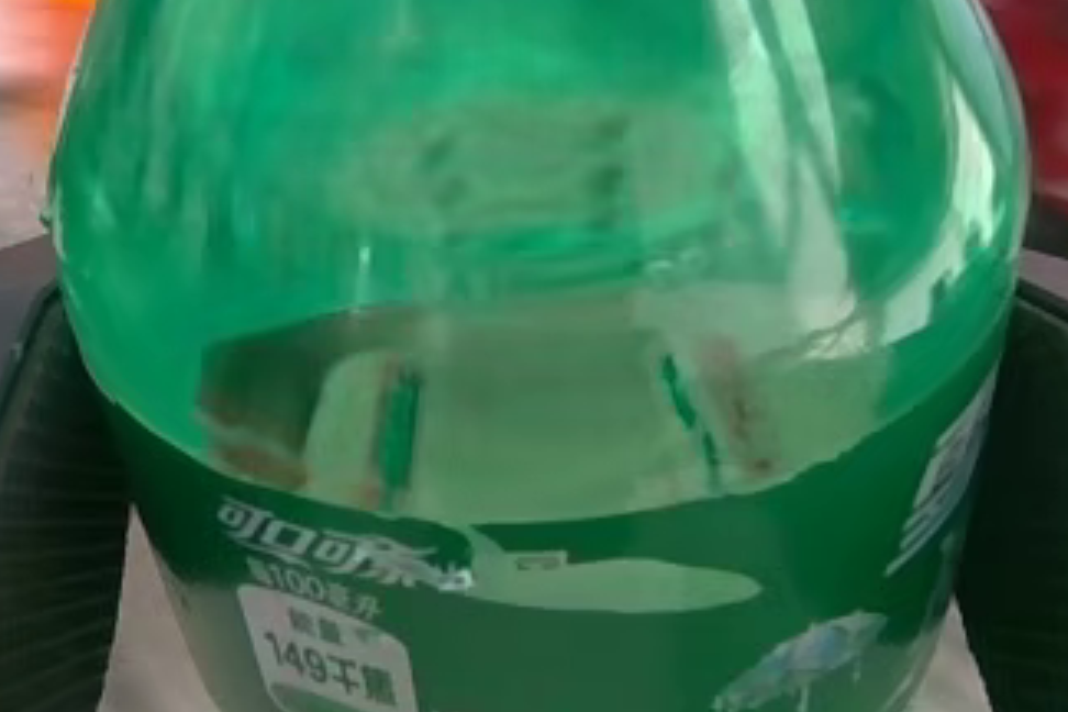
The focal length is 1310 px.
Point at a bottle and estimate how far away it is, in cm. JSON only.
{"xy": [512, 565], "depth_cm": 6.2}
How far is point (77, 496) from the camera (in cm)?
7.5
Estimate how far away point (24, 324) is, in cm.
7.5
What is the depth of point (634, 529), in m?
0.062
